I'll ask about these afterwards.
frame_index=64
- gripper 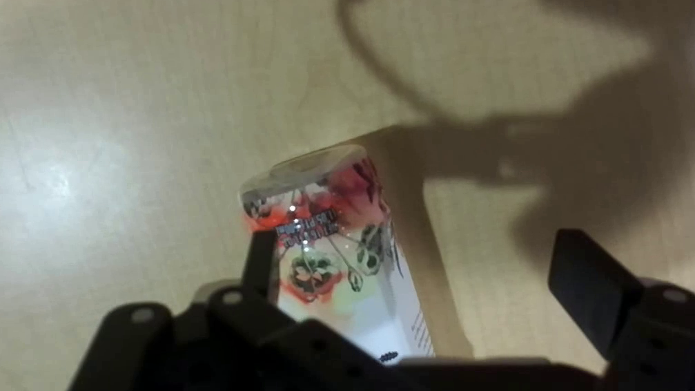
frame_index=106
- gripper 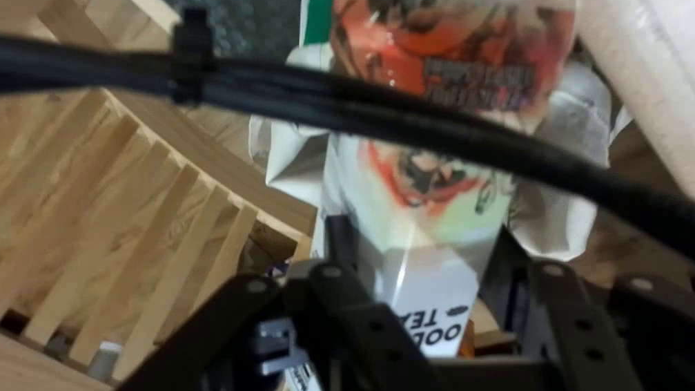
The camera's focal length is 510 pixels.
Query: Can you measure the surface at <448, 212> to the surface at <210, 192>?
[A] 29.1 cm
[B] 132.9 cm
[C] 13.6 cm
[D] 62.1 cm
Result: D
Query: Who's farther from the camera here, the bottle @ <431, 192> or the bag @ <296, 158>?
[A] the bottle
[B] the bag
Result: B
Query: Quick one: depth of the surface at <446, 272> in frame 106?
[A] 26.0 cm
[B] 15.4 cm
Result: B
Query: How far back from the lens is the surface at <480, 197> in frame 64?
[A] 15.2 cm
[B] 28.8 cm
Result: B
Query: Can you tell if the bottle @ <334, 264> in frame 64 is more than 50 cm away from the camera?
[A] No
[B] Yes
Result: A
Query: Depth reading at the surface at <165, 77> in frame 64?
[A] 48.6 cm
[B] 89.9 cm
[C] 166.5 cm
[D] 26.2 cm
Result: D
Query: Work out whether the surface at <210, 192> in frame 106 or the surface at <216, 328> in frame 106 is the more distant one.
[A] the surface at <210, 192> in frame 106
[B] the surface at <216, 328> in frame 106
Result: A
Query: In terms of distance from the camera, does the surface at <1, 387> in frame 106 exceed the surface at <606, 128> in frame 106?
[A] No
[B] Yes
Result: B
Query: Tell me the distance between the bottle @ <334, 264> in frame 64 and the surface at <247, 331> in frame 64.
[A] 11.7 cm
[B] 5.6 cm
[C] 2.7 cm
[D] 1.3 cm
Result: A
